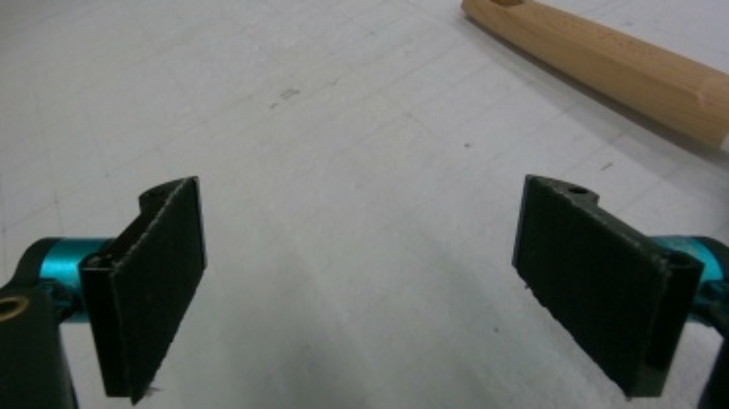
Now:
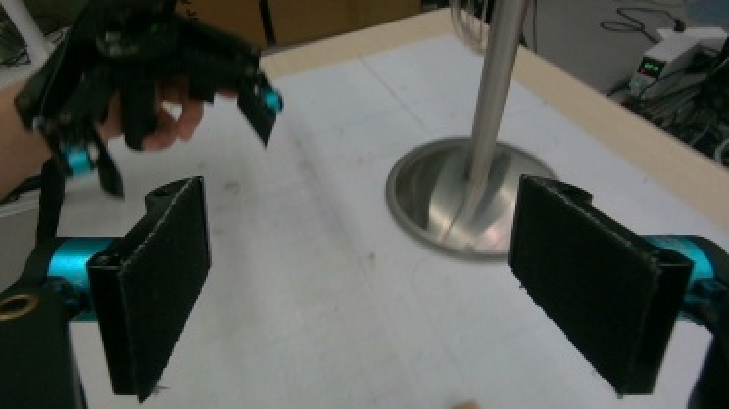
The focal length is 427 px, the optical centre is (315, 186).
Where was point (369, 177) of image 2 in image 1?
out of view
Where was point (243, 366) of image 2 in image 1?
[209, 54]
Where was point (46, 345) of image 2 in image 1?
on the gripper
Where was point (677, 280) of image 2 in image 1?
on the gripper
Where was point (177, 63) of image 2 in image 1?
out of view
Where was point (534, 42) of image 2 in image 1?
out of view
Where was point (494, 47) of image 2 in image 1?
out of view
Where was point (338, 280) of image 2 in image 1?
out of view
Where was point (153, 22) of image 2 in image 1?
out of view
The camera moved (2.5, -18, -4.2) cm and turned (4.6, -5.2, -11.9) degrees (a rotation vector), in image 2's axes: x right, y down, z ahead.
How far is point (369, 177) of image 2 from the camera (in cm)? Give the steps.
In image 1: out of view, so can't triangulate
Depth ≈ 39.6 cm
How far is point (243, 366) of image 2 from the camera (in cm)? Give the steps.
In image 1: (209, 54)
Lens distortion: small
With the camera's turn undone = (209, 54) rotated by (-4.6, 5.2, 11.9) degrees = (276, 78)
Disparity in y = 78 - 366 = -288 px
Pixels from centre = 78 - 186 = -108 px
Depth = (focal length × move down - pixels from centre × move ahead) / disparity = (427 × (-18) - (-108) × (-4.2)) / (-288) = (-7686 - 453.6) / (-288) = -8139.6 / (-288) = 28.3 cm
